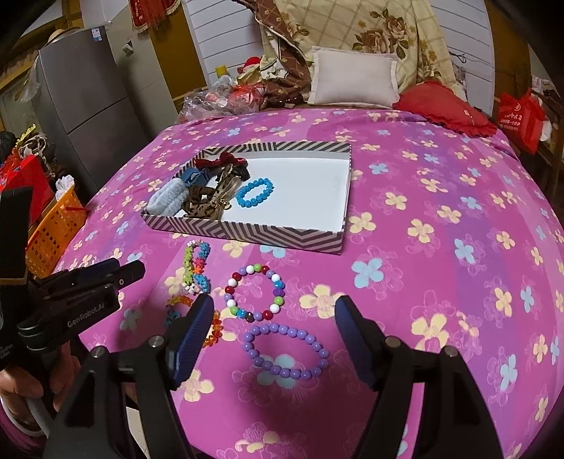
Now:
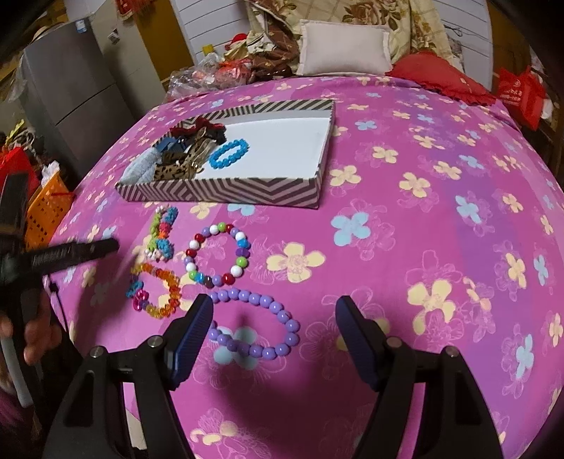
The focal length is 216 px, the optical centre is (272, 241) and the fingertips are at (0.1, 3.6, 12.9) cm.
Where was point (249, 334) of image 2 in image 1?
[288, 360]
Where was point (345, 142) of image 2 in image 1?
[361, 187]
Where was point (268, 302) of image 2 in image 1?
[304, 335]
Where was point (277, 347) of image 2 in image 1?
[312, 370]
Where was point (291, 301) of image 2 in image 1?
[322, 334]
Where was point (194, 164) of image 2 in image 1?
[223, 201]
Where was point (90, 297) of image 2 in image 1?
[119, 322]
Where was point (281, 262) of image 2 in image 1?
[312, 301]
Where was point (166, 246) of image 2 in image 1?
[204, 282]
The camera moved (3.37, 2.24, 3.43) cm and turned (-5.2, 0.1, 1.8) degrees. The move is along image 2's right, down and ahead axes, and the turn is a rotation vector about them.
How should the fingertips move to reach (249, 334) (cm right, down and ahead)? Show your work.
Match in image 1: (288, 360)
Lens distortion: too large to triangulate
Depth by eye ≈ 14.7 cm
Right of the camera ≈ -1.7 cm
Down from the camera ≈ 6.7 cm
Offset = (right, down, depth) - fingertips = (-1.7, 6.7, 14.7) - (0.1, 3.6, 12.9) = (-1.8, 3.1, 1.8) cm
If I closed now, would that point be between the fingertips? no
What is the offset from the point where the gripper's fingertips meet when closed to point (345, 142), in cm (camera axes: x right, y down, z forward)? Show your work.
Match in image 1: (361, 187)
Lens distortion: too large to triangulate
Depth by eye ≈ 26.6 cm
Right of the camera ≈ 10.3 cm
Down from the camera ≈ -13.9 cm
Offset = (right, down, depth) - fingertips = (10.3, -13.9, 26.6) - (0.1, 3.6, 12.9) = (10.2, -17.5, 13.7) cm
If I closed now, would that point be between the fingertips? no
